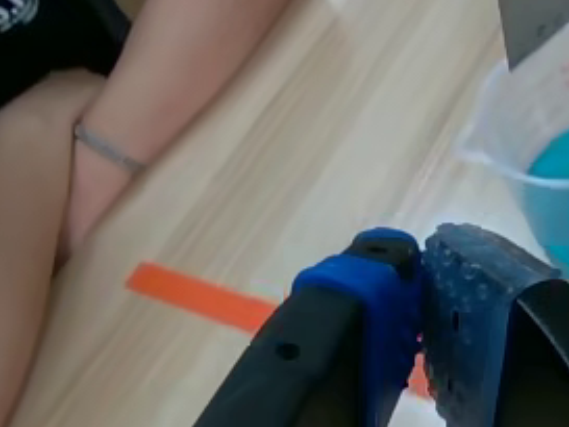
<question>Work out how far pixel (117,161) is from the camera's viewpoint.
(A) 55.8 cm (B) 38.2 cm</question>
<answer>A</answer>
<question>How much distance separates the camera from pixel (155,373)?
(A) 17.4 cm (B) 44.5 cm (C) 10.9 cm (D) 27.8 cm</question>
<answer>B</answer>
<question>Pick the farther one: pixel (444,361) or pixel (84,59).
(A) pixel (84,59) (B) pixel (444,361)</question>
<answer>A</answer>
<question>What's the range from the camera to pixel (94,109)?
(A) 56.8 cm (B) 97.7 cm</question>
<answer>A</answer>
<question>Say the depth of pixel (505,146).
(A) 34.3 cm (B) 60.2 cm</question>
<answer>A</answer>
